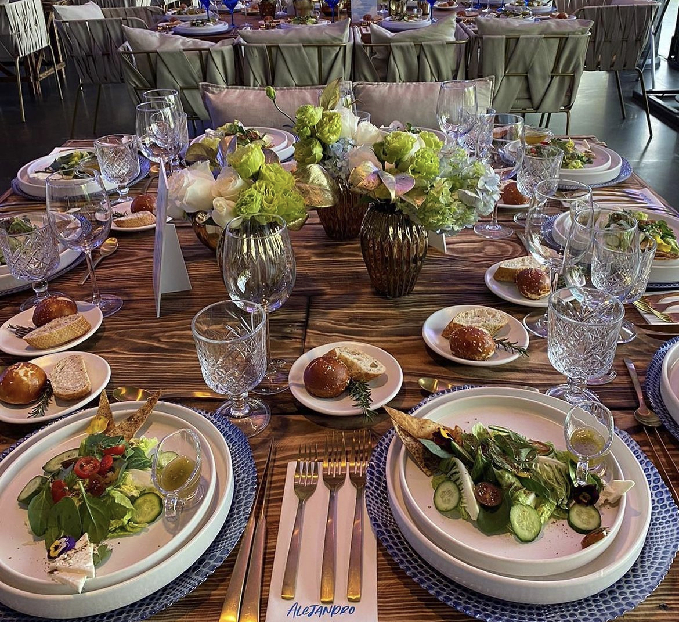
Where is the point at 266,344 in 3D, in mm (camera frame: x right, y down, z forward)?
(-121, 56, 992)

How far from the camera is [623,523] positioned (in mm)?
756

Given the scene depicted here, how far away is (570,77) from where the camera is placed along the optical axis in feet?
12.0

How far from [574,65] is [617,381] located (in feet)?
10.2

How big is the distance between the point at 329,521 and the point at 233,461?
183 millimetres

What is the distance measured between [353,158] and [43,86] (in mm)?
6632

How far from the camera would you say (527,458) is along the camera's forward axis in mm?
822

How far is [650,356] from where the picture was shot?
1.13 m

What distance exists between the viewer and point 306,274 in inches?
57.5

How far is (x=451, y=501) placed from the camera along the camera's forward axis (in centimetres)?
79

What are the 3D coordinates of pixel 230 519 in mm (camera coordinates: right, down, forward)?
(-149, 284, 821)

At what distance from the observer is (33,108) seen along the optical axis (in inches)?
229

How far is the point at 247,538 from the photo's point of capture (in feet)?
2.61

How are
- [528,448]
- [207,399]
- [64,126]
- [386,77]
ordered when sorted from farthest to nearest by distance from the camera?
[64,126], [386,77], [207,399], [528,448]

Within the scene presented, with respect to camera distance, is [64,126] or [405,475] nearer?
[405,475]

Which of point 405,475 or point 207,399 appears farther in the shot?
point 207,399

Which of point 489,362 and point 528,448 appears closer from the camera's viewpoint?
point 528,448

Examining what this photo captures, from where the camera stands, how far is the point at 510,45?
11.6ft

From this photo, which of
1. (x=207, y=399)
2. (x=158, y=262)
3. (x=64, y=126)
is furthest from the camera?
(x=64, y=126)

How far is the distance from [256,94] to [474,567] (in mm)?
2013

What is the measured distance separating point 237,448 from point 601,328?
0.59 m

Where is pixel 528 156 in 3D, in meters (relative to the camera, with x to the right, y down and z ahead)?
(0.46, -0.37, 1.45)

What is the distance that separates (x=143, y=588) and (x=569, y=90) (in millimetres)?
3820
